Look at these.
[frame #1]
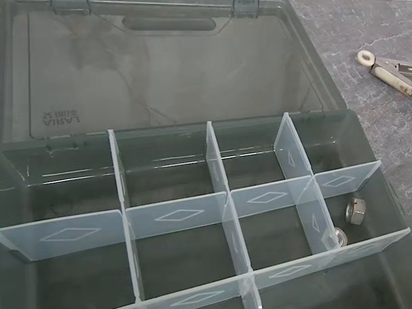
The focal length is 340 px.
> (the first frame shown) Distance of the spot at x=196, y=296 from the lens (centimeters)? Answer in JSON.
{"result_cm": 24.2}
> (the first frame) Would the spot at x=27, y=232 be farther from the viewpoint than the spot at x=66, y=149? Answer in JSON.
{"result": false}
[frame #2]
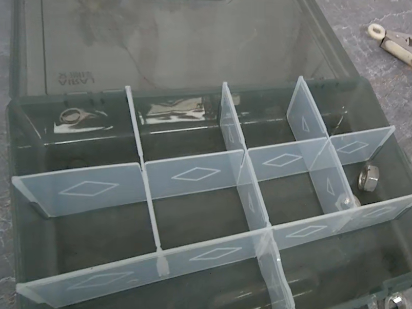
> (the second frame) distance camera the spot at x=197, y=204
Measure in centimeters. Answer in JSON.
{"result_cm": 30.4}
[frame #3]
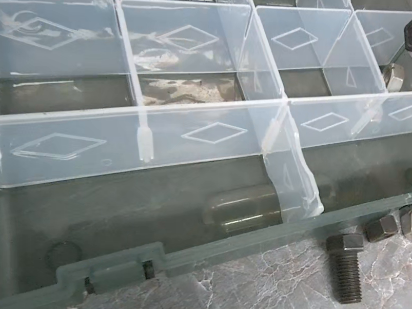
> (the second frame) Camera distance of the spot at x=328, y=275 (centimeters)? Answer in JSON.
{"result_cm": 27.2}
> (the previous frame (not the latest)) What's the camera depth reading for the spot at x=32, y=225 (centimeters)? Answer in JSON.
{"result_cm": 26.3}
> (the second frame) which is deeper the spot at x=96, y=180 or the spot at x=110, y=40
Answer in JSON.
{"result": "spot at x=110, y=40"}
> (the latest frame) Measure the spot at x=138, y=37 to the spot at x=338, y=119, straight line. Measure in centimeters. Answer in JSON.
{"result_cm": 12.8}
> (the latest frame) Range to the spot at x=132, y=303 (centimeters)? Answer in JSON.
{"result_cm": 19.2}
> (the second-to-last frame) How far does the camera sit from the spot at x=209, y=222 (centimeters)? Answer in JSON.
{"result_cm": 29.6}
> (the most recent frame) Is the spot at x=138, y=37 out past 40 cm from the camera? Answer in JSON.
{"result": false}
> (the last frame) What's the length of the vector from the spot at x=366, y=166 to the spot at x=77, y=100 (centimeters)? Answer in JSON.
{"result_cm": 19.7}
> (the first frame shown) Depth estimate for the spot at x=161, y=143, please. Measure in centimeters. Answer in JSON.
{"result_cm": 32.2}
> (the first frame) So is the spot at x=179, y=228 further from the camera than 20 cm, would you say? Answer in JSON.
{"result": true}
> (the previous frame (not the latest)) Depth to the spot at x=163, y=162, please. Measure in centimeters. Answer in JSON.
{"result_cm": 26.3}
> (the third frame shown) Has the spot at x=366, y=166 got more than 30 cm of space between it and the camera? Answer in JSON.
{"result": false}
